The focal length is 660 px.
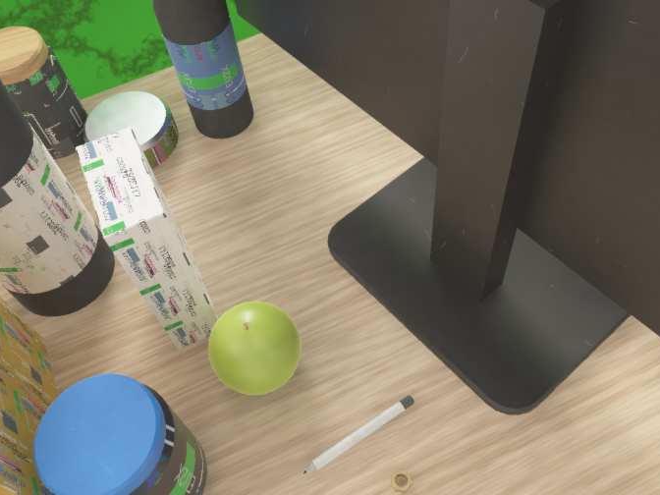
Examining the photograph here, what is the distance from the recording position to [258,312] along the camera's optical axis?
1.536 feet

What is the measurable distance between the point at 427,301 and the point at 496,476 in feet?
0.453

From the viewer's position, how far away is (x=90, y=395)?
0.394 metres

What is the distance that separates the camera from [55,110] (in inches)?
23.74

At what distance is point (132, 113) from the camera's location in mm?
627

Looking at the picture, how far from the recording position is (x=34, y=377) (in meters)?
0.476

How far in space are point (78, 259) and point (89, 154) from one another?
12.0 centimetres

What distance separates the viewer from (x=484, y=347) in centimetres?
49.4

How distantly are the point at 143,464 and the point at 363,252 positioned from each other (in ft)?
0.826

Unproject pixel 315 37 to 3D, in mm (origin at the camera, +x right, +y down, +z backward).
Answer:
(-11, -167, -524)

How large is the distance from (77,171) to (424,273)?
1.157ft

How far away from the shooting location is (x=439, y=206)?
18.62 inches

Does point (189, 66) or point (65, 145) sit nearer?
point (189, 66)

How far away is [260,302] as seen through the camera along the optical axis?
18.96 inches

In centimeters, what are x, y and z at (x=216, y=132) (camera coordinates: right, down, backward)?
(-11.0, -11.2, -63.8)

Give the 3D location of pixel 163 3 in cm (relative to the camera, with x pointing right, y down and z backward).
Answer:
(-13.3, -19.5, -52.7)

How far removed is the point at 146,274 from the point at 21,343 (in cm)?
12.5

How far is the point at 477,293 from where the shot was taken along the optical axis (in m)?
0.508

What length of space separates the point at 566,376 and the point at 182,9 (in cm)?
40.8
